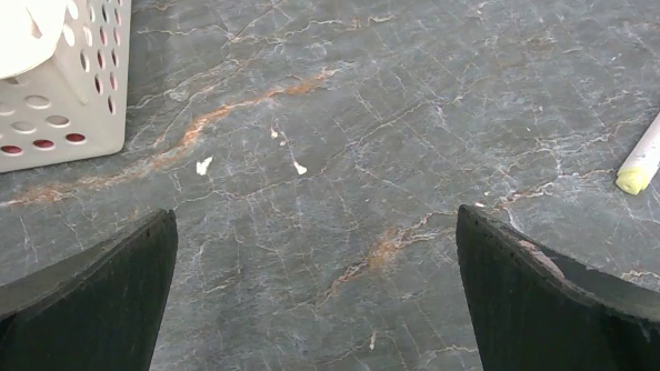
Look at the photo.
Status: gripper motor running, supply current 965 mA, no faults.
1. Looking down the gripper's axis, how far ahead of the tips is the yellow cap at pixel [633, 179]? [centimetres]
about 4.8 centimetres
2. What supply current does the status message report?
The reported supply current is 965 mA.
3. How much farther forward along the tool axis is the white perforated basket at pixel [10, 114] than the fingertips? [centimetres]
about 5.7 centimetres
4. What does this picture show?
It shows two dark gripper fingers over a grey veined surface, with part of a white basket at the top left and a white stick-like object with a yellowish end at the right.
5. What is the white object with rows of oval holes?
It is a plastic basket.
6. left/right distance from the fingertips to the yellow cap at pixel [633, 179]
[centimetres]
right by 14.3 centimetres
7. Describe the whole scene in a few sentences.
A dark grey, marble-look surface with pale and rusty-brown veins fills most of the view, with a few small whitish bits scattered on it. A white basket with oval holes is partly visible at the top left, and a white stick-like object with a yellow-green end lies at the right edge. Two dark gripper fingers reach in from the bottom corners.
